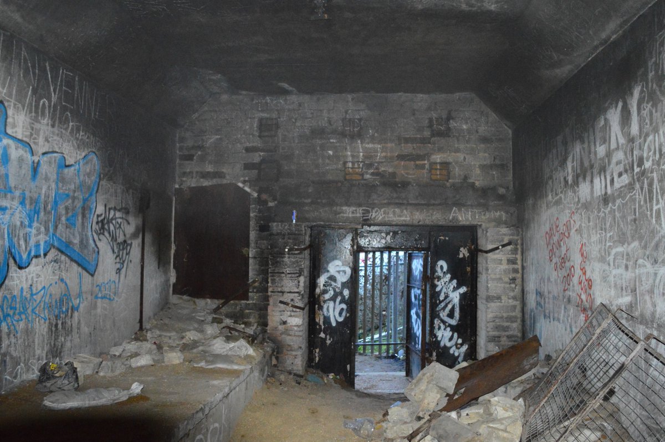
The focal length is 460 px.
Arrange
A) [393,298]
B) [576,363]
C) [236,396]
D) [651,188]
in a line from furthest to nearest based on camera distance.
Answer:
[393,298], [236,396], [576,363], [651,188]

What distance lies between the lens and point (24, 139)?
3.61 metres

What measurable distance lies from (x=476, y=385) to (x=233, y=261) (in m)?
3.58

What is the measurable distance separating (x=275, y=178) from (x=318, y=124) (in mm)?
959

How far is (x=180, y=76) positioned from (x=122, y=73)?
968mm

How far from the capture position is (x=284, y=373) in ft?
20.2

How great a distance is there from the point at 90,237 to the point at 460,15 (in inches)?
162

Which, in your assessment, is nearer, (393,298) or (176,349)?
(176,349)

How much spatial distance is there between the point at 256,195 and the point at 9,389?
144 inches

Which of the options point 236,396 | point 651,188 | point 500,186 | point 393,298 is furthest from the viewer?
point 393,298

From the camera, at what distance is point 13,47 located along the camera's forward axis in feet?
11.4

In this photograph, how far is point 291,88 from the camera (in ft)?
20.6

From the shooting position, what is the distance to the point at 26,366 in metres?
3.67

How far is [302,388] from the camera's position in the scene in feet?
19.4

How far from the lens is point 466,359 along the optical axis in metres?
6.50

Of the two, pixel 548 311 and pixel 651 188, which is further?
pixel 548 311

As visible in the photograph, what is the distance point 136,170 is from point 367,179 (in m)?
2.93

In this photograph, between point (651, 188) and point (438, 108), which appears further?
point (438, 108)

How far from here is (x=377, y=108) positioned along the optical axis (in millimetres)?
6441

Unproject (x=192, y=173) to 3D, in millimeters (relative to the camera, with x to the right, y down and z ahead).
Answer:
(-1992, -680, 6574)

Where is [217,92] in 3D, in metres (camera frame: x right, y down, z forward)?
(-1.61, -1.79, 6.48)

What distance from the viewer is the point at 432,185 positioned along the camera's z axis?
6316mm

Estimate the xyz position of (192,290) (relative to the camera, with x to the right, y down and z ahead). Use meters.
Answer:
(-1.98, 0.98, 6.54)
